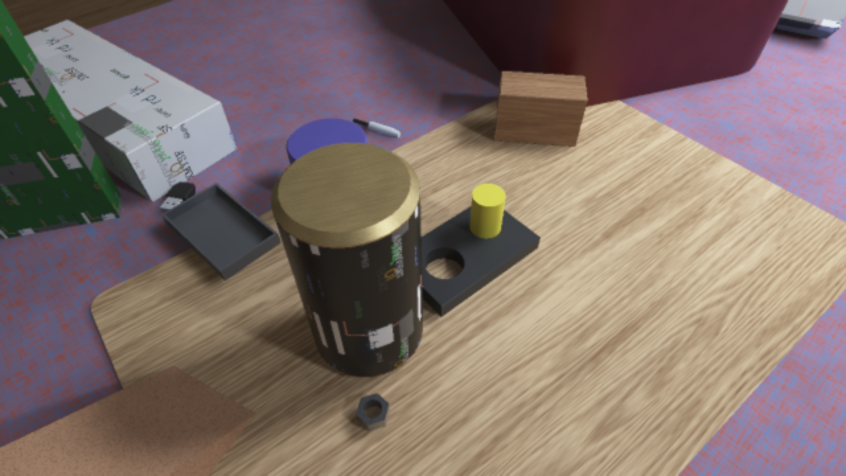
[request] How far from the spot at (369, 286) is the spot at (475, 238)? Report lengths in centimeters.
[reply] 13.7 cm
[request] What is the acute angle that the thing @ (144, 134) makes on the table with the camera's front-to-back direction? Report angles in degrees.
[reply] 52°
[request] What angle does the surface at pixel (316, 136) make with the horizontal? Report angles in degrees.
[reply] 0°
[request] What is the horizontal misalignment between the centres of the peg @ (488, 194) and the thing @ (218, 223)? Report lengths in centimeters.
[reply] 18.9 cm
